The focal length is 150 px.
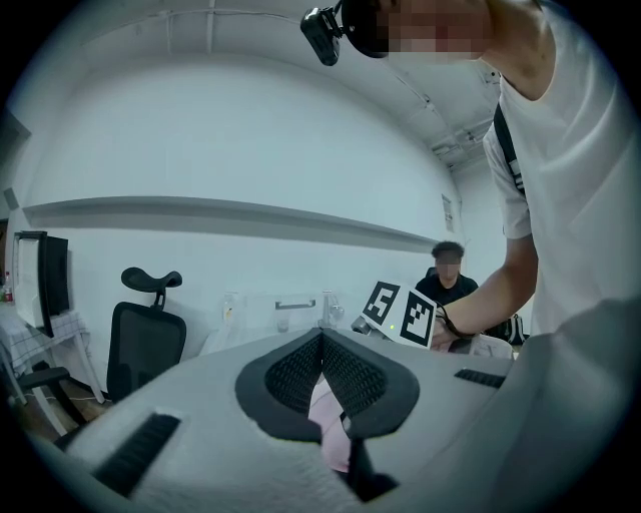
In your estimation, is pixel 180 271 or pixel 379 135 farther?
pixel 379 135

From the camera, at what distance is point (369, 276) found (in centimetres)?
122.8

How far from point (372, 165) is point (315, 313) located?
1225 millimetres

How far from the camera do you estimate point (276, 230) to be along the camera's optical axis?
37.01 inches

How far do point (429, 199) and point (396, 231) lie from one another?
807 millimetres

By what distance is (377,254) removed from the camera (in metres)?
1.28

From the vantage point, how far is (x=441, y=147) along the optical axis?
163.0 centimetres

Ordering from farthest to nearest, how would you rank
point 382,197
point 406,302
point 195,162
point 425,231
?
point 425,231 > point 382,197 > point 195,162 > point 406,302

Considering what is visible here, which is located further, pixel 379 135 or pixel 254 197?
pixel 379 135

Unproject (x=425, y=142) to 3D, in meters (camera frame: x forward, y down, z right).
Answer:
(1.661, -1.653, 1.564)

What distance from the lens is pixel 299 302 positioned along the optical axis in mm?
611

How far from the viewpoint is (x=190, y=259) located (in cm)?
71.6

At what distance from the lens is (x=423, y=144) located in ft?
5.48

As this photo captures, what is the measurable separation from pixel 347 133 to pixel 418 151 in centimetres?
122.9

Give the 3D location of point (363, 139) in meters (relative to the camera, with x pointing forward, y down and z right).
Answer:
(1.132, -1.023, 0.387)

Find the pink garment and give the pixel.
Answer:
(331, 420)

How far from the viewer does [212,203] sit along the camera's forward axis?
709mm

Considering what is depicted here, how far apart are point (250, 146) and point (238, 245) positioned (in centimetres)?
60.8
